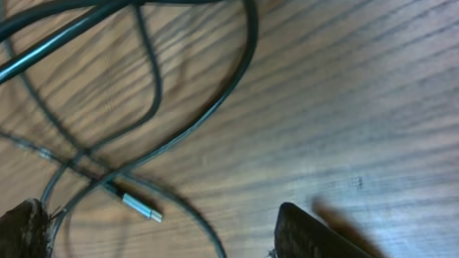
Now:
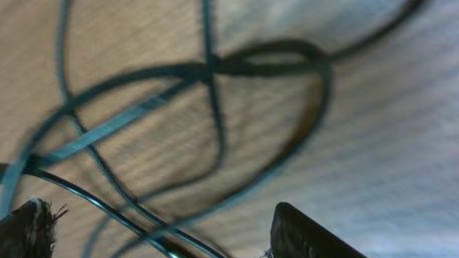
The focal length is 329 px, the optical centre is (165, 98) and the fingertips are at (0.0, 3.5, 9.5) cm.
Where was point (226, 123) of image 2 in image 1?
[163, 68]
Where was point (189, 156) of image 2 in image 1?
[134, 102]
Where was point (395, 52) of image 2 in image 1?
out of view
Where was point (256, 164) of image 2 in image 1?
[196, 104]
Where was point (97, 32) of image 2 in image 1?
out of view
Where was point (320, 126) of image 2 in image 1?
[252, 63]
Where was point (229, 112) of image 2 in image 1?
[167, 55]
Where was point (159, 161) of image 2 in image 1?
[106, 110]
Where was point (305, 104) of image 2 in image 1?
[237, 42]
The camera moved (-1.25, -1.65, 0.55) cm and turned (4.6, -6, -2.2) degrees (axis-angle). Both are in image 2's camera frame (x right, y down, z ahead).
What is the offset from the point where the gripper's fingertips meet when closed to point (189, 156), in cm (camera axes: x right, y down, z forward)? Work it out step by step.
Same point in image 1: (134, 102)
Lens distortion: small
With the camera's turn undone = (134, 102) rotated by (-4.6, 6, 2.2) degrees = (168, 128)
Parallax in y = 128 - 156 = -28 px
Pixels from centre = 128 - 98 = 30 px
Depth = (focal length · move down - pixels from centre · move ahead) / parallax = (329 · (-1.65) - 30 · 0.55) / (-28) = (-542.85 - 16.5) / (-28) = -559.35 / (-28) = 20.0 cm
Right of the camera = (x - centre x) · depth / focal length = (189 - 165) · 20.0 / 329 = 1.5 cm
Down from the camera = (y - centre y) · depth / focal length = (156 - 98) · 20.0 / 329 = 3.5 cm
Offset = (right, down, depth) - fingertips = (1.5, 3.5, 20.0) - (0.0, 3.5, 9.5) = (1.5, 0.0, 10.5) cm
Would the fingertips close on that exact spot? no
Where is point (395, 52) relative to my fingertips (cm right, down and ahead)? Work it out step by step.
Same point in image 1: out of view, so can't triangulate
Estimated depth ≈ 13.7 cm
Right of the camera = (x - centre x) · depth / focal length = (395 - 165) · 13.7 / 329 = 9.6 cm
Down from the camera = (y - centre y) · depth / focal length = (52 - 98) · 13.7 / 329 = -1.9 cm
Offset = (right, down, depth) - fingertips = (9.6, -1.9, 13.7) - (0.0, 3.5, 9.5) = (9.6, -5.4, 4.2) cm
Would the fingertips close on that exact spot? no
